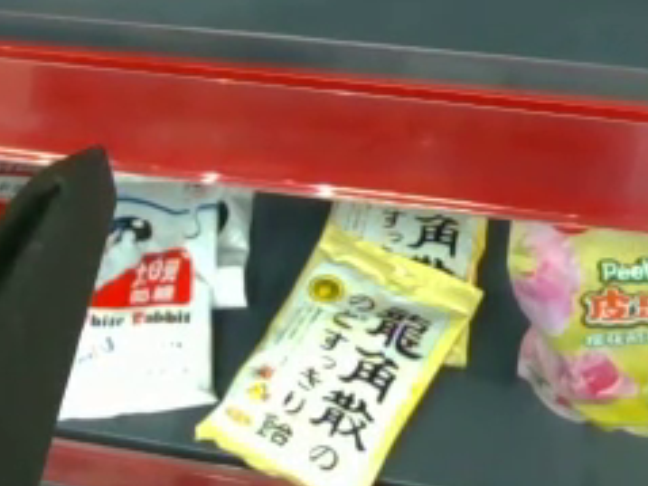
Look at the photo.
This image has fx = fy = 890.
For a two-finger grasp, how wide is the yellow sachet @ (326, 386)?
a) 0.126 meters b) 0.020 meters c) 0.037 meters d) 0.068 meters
a

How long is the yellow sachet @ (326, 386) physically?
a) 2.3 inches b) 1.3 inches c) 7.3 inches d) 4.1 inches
c

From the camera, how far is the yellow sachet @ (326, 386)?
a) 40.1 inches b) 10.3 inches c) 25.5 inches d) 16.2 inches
c

